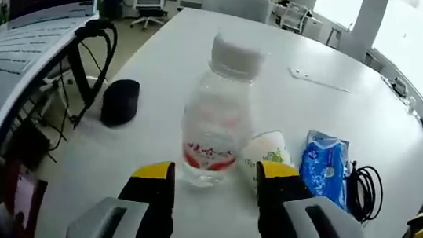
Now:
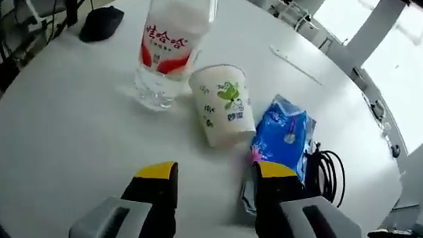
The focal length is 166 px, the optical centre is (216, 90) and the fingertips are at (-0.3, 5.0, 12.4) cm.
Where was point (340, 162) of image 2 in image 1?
[376, 172]
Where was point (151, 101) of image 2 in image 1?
[200, 182]
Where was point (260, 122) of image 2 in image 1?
[300, 165]
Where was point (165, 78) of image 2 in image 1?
[214, 172]
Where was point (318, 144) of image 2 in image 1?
[354, 163]
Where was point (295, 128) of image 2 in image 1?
[333, 160]
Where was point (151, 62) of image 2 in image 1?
[200, 165]
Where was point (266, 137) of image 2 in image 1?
[308, 178]
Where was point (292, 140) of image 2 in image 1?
[332, 173]
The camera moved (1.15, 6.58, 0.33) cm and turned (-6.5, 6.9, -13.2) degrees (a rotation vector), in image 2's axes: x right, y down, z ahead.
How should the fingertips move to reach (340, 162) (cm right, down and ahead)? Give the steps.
Match in image 1: (376, 172)
Lens distortion: too large to triangulate
Depth ≈ 22.2 cm
Right of the camera ≈ 23.0 cm
Down from the camera ≈ 13.3 cm
From the fingertips = (right, down, depth) − fingertips = (23.0, 13.3, 22.2) − (-0.3, 5.0, 12.4) = (23.3, 8.3, 9.8) cm
Between the fingers? no
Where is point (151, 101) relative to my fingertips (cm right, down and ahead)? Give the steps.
Match in image 1: (200, 182)
Lens distortion: too large to triangulate
Depth ≈ 17.4 cm
Right of the camera ≈ -7.2 cm
Down from the camera ≈ 1.2 cm
From the fingertips = (right, down, depth) − fingertips = (-7.2, 1.2, 17.4) − (-0.3, 5.0, 12.4) = (-6.9, -3.8, 5.0) cm
Between the fingers? no
